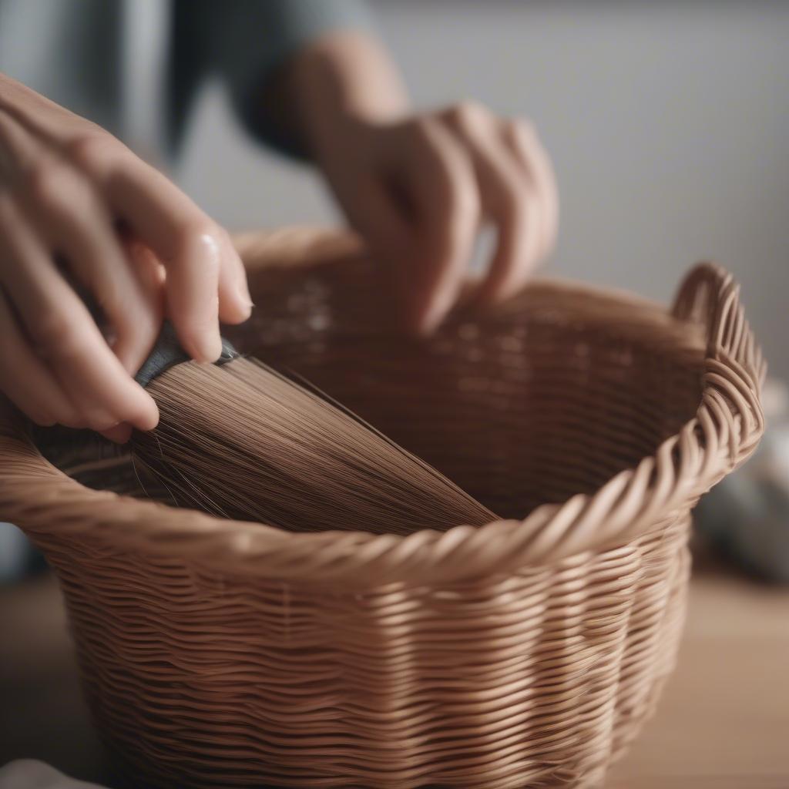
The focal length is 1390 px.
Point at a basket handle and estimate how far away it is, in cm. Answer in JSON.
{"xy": [720, 318], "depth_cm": 57.2}
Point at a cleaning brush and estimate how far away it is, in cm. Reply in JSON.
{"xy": [283, 454], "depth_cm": 53.9}
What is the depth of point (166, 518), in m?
0.46
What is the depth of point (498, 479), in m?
0.71
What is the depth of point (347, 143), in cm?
67.7
